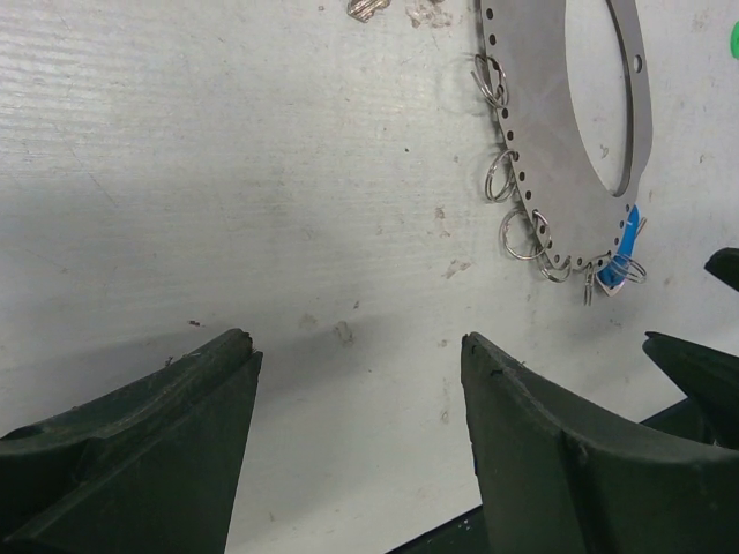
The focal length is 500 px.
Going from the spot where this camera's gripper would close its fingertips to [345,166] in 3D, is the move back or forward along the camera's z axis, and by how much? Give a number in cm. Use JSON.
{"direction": "forward", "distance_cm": 2.8}

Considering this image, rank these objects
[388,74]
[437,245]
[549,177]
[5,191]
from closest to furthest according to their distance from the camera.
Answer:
[5,191], [388,74], [437,245], [549,177]

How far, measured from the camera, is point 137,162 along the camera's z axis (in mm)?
141

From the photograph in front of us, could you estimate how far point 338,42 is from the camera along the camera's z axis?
0.167 m

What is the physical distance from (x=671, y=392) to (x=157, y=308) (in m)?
0.359

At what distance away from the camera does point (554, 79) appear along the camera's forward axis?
8.96 inches

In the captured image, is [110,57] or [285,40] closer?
[110,57]

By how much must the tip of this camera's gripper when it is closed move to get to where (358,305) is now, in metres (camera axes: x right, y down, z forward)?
(0.000, -0.008, 0.042)

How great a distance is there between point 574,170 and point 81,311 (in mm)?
218

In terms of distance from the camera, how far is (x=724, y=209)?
352 millimetres

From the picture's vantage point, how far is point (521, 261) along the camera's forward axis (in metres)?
0.239

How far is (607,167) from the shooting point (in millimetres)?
265

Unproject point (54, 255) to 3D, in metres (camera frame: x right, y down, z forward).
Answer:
(-0.084, -0.006, 0.133)

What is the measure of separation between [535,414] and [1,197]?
13.4cm

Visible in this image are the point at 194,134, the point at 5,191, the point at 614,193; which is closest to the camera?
the point at 5,191

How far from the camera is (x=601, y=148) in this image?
258 millimetres

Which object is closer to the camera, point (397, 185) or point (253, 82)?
point (253, 82)

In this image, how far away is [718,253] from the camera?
0.691ft

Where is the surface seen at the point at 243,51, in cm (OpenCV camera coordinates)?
(-3.8, -6.8, 15.1)

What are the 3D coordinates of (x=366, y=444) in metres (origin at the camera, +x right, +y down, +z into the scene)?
(-0.001, 0.069, 0.206)

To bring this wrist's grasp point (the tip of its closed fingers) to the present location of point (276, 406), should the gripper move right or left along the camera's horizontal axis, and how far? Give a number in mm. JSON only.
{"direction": "left", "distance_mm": 29}

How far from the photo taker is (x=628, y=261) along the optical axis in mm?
281

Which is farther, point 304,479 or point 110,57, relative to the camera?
point 304,479

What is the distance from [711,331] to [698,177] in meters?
0.130

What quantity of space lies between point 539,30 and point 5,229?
0.213 meters

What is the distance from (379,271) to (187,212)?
0.075 meters

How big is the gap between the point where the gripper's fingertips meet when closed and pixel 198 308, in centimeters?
5.1
